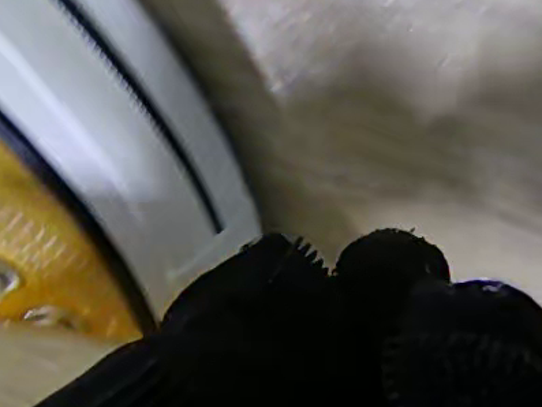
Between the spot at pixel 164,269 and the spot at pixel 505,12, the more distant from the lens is the spot at pixel 164,269.
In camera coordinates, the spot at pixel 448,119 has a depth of 112 mm.
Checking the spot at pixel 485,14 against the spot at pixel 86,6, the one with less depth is the spot at pixel 485,14.
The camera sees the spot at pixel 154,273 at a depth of 135 mm.
